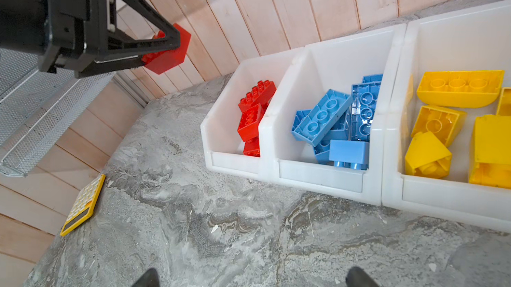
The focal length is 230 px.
> From the camera's view, can you rule out the red lego at [260, 96] being to the right of the blue lego at [349, 152]?
yes
> Scanning the image left to right, which of the blue lego at [349, 152] or the red lego at [260, 96] would the arm reach last?
the blue lego
> If this image loads line by line from the bottom up, which of the blue lego at [349, 152] or the red lego at [260, 96] appears on screen first?
the blue lego
> If the photo is rotated 90 degrees clockwise, which ends up farther left: the red lego at [260, 96] or the blue lego at [349, 152]?
the blue lego
